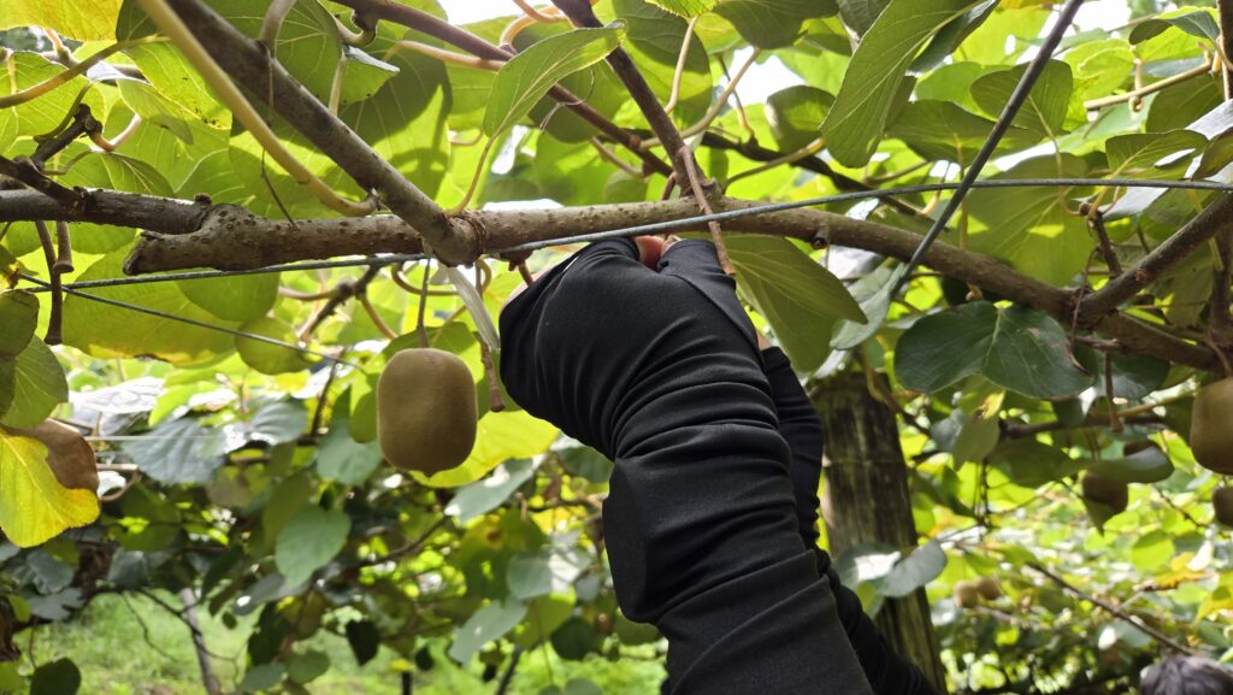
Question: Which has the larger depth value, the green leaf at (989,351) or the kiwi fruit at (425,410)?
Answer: the green leaf

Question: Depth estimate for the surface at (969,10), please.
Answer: ~70.1 cm

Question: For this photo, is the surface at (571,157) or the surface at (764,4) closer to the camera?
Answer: the surface at (764,4)

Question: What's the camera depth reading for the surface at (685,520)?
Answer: ~59.0 cm

